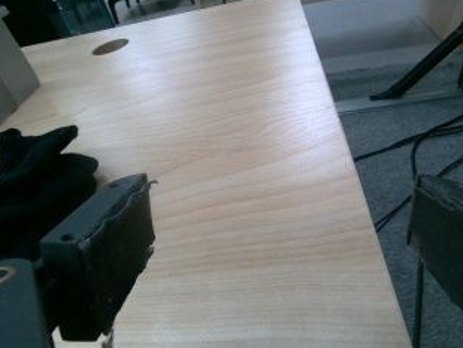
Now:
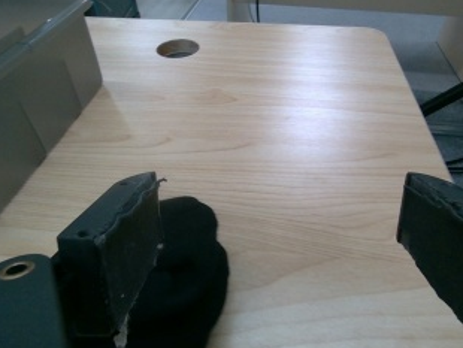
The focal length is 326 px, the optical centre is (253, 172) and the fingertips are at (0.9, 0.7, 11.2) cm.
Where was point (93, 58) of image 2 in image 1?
[23, 61]
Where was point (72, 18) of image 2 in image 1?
out of view
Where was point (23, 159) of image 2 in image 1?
out of view
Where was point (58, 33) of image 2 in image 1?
out of view
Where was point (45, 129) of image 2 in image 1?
out of view
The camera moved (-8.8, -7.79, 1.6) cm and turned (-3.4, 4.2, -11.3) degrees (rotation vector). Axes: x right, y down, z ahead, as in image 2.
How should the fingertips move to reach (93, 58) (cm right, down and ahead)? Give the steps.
Same point in image 1: (23, 61)
Lens distortion: small
Without the rotation = (23, 61) rotated by (3.4, -4.2, 11.3) degrees = (9, -17)
Disparity in x = 9 - 93 = -84 px
Pixels from centre = 9 - 253 = -244 px
Depth = (focal length · move right - pixels from centre · move ahead) / disparity = (326 · (-8.8) - (-244) · 1.6) / (-84) = (-2868.8 - (-390.4)) / (-84) = -2478.4 / (-84) = 29.5 cm
Right of the camera = (x - centre x) · depth / focal length = (93 - 253) · 29.5 / 326 = -14.5 cm
Down from the camera = (y - centre y) · depth / focal length = (58 - 172) · 29.5 / 326 = -10.3 cm
Offset = (right, down, depth) - fingertips = (-14.5, -10.3, 29.5) - (0.9, 0.7, 11.2) = (-15.4, -11.0, 18.3) cm
Between the fingers? no
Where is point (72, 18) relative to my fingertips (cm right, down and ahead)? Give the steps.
Same point in image 1: out of view, so can't triangulate
Depth by eye ≈ 24.3 cm
Right of the camera ≈ -13.6 cm
Down from the camera ≈ -11.6 cm
Offset = (right, down, depth) - fingertips = (-13.6, -11.6, 24.3) - (0.9, 0.7, 11.2) = (-14.5, -12.3, 13.1) cm
Between the fingers? no
